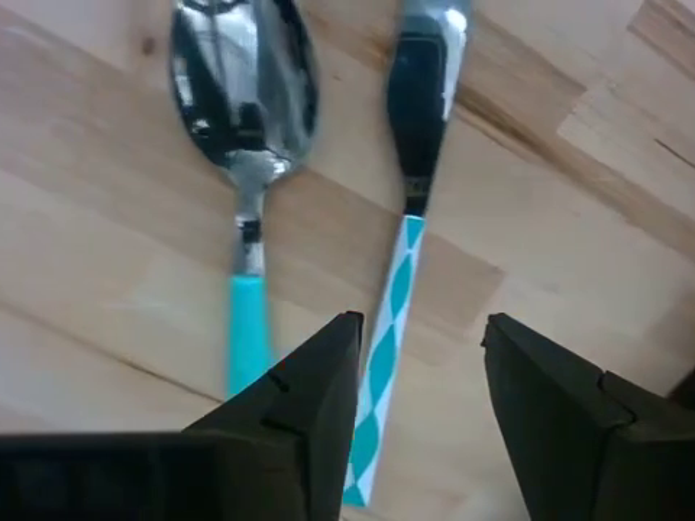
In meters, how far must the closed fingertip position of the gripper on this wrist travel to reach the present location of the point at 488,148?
0.062

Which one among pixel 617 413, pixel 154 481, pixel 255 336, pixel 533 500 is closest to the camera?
pixel 154 481

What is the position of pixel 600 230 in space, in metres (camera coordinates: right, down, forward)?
(0.080, -0.009, 0.143)

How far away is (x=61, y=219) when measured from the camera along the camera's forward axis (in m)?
0.151

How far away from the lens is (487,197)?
0.461 feet

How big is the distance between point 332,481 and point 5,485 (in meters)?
0.049

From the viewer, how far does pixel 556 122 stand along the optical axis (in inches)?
5.14

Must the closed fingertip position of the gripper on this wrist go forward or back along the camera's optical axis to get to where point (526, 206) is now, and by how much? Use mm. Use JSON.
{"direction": "forward", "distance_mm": 33}

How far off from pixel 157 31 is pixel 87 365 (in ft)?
0.379

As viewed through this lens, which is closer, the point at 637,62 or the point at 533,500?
the point at 533,500

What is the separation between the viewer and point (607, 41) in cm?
12.1

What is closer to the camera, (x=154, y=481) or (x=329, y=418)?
(x=154, y=481)

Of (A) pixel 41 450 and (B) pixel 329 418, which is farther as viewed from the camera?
(B) pixel 329 418

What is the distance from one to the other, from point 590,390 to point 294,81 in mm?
99

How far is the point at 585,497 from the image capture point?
64 millimetres

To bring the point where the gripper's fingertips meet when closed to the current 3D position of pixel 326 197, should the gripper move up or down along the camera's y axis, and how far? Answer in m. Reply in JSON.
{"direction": "up", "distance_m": 0.038}

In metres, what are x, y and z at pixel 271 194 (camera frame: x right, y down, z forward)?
(-0.022, -0.020, 0.144)

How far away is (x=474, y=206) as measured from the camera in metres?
0.142

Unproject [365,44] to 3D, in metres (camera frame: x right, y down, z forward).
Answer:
(0.005, -0.058, 0.126)

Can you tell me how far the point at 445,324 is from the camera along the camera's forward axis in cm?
15.9

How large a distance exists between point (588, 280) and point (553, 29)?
7.8 cm

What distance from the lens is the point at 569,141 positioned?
132 millimetres

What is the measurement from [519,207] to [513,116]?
28mm

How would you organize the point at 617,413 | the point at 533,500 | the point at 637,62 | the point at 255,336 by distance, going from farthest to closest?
the point at 255,336 → the point at 637,62 → the point at 533,500 → the point at 617,413

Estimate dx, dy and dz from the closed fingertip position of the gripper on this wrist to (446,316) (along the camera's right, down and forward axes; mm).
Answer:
(14, 0, 50)

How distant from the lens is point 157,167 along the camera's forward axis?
0.468 ft

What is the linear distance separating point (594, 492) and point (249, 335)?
11.7cm
